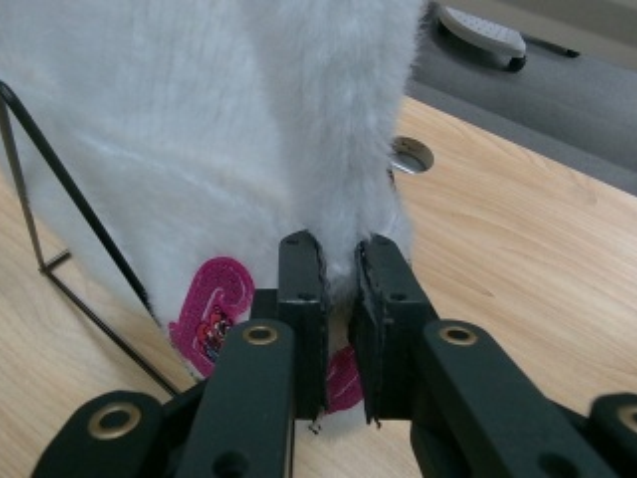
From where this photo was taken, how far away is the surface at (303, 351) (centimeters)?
It's 7.9 centimeters away.
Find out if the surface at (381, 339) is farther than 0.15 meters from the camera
No
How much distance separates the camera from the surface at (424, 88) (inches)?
I'd estimate 61.0 inches.
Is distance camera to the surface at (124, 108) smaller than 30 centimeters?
Yes
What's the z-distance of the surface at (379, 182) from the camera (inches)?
It's 4.2 inches away.
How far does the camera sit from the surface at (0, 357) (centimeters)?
About 23.6 centimeters from the camera.
